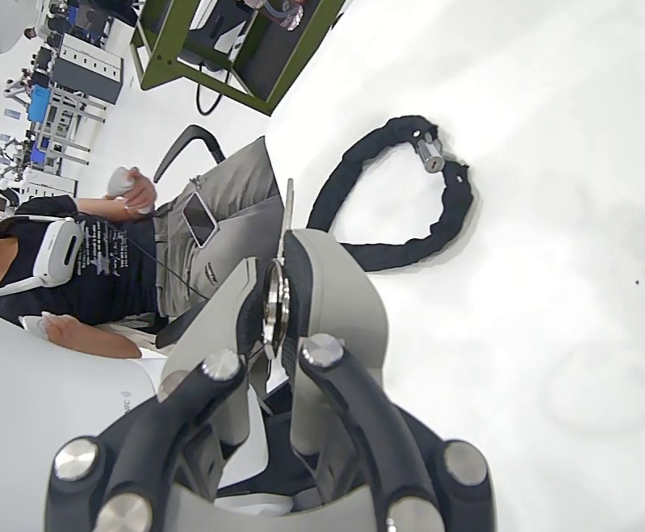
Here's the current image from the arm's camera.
| the surface at (38, 261)/the surface at (555, 302) farther from lens | the surface at (38, 261) |
| shallower of the surface at (271, 498) and the surface at (14, 481) | the surface at (14, 481) |
| 3D distance between the surface at (38, 261) and the surface at (346, 37) | 74.2 cm |
| depth offset the surface at (71, 21) relative to the surface at (346, 37) | 305.8 cm |
| the surface at (301, 94) z distance from camera | 64.9 cm |
